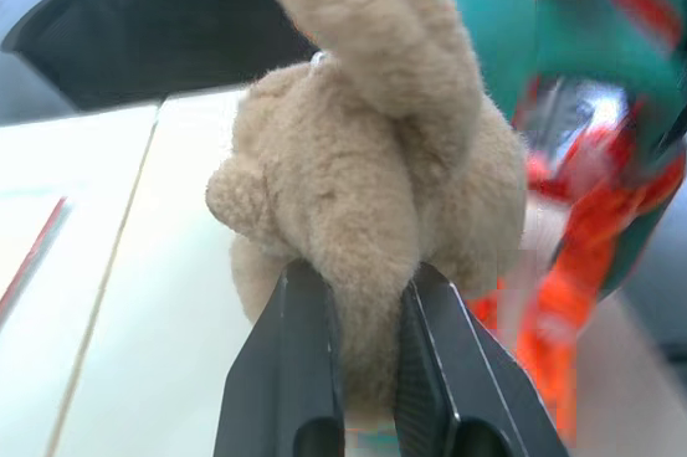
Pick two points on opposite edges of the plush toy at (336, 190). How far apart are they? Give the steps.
Physical size ≈ 6.6 cm
Endpoints: (239, 297), (470, 44)
Size in pixels = √((470 − 239)² + (297 − 44)²) = 343 px
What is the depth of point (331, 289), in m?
0.075
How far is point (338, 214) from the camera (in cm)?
7.6
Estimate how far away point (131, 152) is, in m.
0.521
